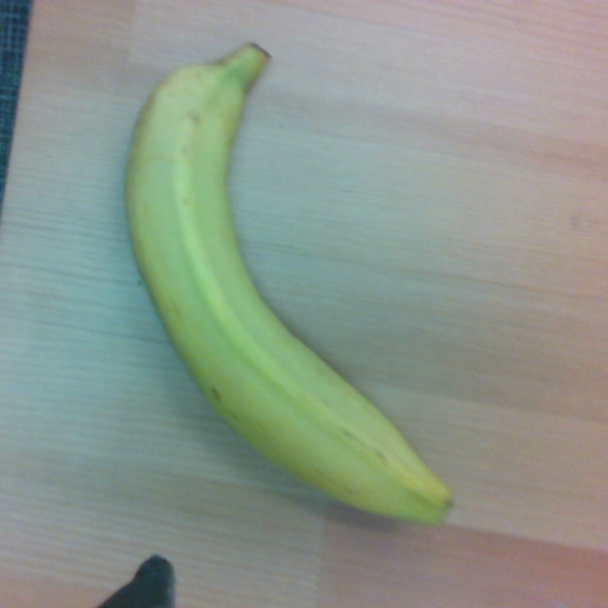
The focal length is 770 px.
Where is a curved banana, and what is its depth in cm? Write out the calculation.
Pixel: (241, 329)
Opposite edges: (168, 77), (344, 502)
Size in the image = sqrt((344 - 168)^2 + (502 - 77)^2) = 460 px
Physical size ≈ 15.3 cm
Depth = focal length * physical size / size in the image = 770 * 15.3 / 460 = 25.6 cm
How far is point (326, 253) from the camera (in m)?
0.28
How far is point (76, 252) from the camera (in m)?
0.28
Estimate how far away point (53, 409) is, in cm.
27.3
